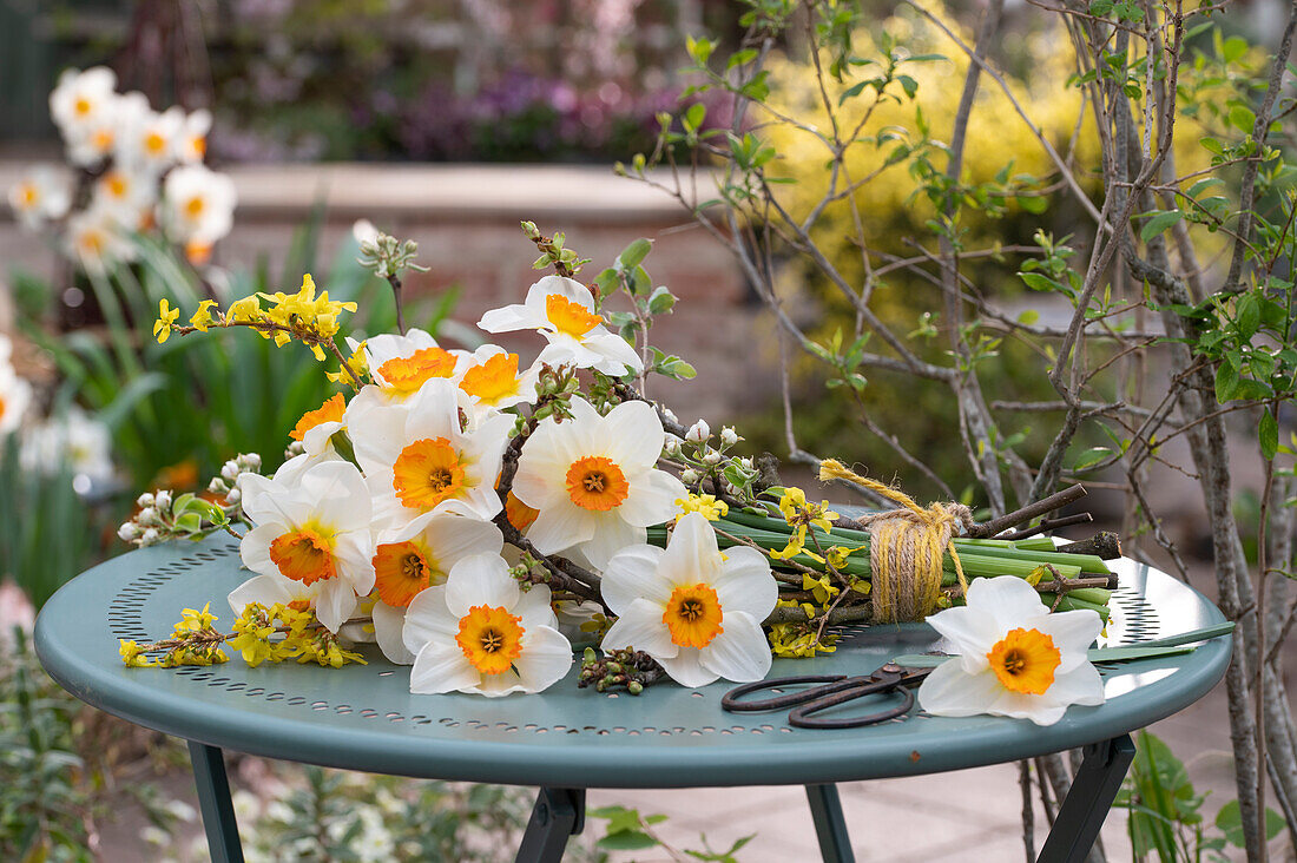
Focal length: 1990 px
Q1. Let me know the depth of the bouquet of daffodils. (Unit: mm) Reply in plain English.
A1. Maybe 890 millimeters.

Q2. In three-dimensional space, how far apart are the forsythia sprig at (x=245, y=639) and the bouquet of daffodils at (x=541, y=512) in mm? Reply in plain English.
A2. They're about 144 millimeters apart.

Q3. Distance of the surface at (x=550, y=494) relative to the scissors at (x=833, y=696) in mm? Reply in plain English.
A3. roughly 156 millimeters

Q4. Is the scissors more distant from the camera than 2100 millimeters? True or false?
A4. False

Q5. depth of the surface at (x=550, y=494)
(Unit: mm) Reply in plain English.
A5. It's 889 millimeters away.

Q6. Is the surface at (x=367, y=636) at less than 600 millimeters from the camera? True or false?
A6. False

